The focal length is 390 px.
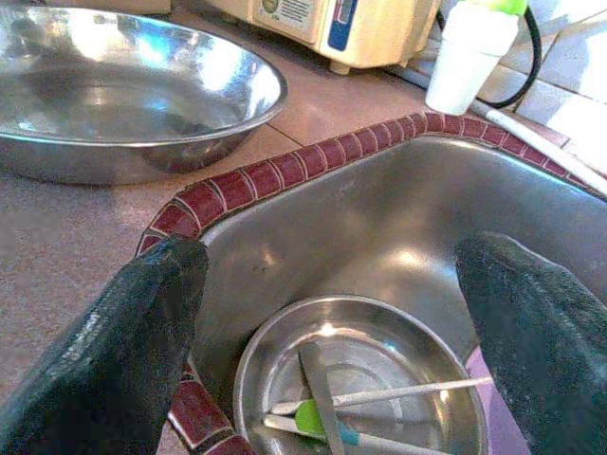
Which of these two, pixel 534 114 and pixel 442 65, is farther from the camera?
pixel 534 114

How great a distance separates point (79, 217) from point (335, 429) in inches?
7.50

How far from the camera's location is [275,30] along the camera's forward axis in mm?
342

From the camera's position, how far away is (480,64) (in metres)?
0.30

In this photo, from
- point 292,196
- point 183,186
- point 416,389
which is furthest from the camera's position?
point 416,389

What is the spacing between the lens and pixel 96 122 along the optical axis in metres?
0.21

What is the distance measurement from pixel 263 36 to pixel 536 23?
0.838 ft

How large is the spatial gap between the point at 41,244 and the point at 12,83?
125mm

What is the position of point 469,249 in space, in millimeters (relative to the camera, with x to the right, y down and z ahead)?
(41, 7, 93)

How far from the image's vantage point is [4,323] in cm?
11.0

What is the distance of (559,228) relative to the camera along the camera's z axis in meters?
0.30

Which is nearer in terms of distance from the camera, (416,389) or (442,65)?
(416,389)

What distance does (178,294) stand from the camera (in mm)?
78

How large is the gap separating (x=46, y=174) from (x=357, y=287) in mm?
248

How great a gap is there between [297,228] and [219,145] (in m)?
0.09

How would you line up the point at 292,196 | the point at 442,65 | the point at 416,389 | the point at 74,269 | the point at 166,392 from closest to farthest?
the point at 166,392, the point at 74,269, the point at 292,196, the point at 416,389, the point at 442,65

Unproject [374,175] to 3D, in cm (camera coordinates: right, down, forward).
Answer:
(5.3, -3.5, 28.5)

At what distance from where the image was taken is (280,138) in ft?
0.76

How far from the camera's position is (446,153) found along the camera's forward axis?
1.065 feet

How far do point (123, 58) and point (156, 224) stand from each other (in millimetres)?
144

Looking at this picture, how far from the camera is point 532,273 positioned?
0.07m

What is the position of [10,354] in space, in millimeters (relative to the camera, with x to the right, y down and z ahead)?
(-79, 36, 103)

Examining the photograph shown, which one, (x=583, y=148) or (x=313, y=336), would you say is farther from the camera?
(x=583, y=148)
